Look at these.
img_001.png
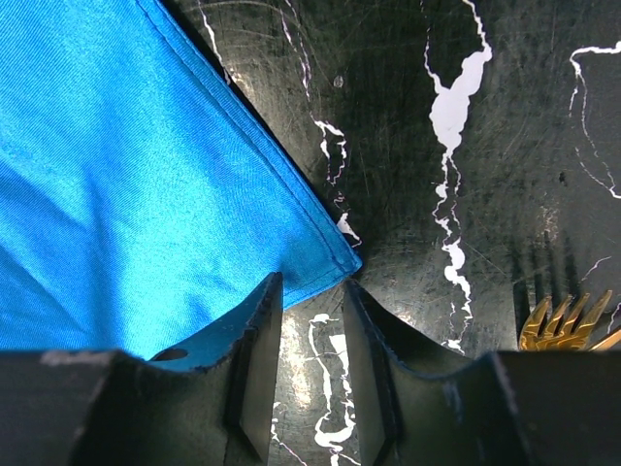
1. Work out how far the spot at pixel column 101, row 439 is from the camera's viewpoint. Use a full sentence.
From the lens, the spot at pixel column 101, row 439 is about 33 millimetres away.
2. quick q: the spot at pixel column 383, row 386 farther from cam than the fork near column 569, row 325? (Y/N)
N
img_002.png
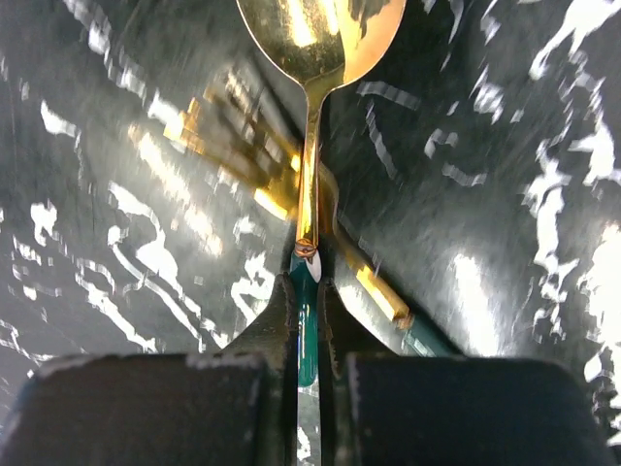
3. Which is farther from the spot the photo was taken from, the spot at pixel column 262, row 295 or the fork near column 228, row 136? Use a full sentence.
Between the spot at pixel column 262, row 295 and the fork near column 228, row 136, the greater distance from the camera belongs to the spot at pixel column 262, row 295.
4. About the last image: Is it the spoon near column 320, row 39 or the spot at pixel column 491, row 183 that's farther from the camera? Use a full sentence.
Ranking the spoon near column 320, row 39 and the spot at pixel column 491, row 183 by depth, the farther comes out as the spot at pixel column 491, row 183.
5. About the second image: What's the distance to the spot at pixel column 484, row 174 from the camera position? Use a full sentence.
The spot at pixel column 484, row 174 sits 117 millimetres from the camera.
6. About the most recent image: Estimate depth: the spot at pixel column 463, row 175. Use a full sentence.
From where the picture was taken, the spot at pixel column 463, row 175 is about 118 millimetres away.
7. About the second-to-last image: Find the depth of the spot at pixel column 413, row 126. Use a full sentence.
The estimated depth of the spot at pixel column 413, row 126 from the camera is 114 millimetres.
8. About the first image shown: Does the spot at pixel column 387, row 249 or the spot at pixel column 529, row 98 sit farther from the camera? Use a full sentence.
For the spot at pixel column 387, row 249 versus the spot at pixel column 529, row 98, the deeper object is the spot at pixel column 387, row 249.
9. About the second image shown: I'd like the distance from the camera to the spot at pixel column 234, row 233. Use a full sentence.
The estimated depth of the spot at pixel column 234, row 233 from the camera is 144 millimetres.
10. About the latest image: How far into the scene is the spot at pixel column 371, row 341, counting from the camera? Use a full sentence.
Seen from the camera, the spot at pixel column 371, row 341 lies at a depth of 86 millimetres.
